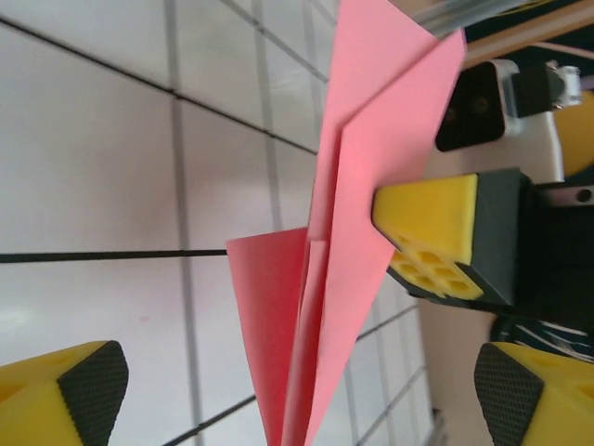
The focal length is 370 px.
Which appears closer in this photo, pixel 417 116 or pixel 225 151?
pixel 417 116

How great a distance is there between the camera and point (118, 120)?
19.3 cm

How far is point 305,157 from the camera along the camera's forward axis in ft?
1.197

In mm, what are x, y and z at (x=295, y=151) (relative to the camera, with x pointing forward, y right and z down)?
(350, 0, -70)

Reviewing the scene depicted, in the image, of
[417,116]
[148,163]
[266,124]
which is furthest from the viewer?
[266,124]

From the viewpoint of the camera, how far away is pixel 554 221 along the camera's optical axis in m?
0.164

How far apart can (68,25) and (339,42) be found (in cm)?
13.9

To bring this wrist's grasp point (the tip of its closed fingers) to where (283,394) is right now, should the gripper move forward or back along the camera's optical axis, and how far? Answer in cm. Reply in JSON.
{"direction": "forward", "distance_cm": 3.7}

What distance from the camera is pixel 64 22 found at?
0.175 metres

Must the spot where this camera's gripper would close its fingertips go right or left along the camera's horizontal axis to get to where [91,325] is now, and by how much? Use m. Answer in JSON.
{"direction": "left", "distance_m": 0.094}

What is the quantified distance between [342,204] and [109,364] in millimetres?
86

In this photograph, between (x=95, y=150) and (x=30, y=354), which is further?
(x=95, y=150)

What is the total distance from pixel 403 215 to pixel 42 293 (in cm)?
15.0

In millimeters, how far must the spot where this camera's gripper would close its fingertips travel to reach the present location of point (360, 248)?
55

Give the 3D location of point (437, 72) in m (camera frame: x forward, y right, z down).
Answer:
(0.160, 0.063, -0.067)

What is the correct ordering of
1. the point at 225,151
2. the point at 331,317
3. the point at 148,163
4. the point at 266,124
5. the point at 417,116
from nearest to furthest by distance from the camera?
the point at 331,317 < the point at 417,116 < the point at 148,163 < the point at 225,151 < the point at 266,124

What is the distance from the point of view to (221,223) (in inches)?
9.79

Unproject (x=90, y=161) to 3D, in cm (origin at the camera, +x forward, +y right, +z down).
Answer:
(17.7, -9.9, -3.1)

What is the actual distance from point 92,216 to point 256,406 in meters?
0.165

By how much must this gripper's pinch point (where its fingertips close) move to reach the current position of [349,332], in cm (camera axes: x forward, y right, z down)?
(4.1, 1.9, 0.5)

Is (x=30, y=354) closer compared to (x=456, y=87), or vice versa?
(x=30, y=354)

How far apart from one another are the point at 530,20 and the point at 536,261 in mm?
664

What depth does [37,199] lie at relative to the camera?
15.4cm

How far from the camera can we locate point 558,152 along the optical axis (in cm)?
18.3

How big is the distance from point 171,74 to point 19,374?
0.201m

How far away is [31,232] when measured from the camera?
0.494 feet

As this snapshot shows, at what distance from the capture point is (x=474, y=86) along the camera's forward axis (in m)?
0.189
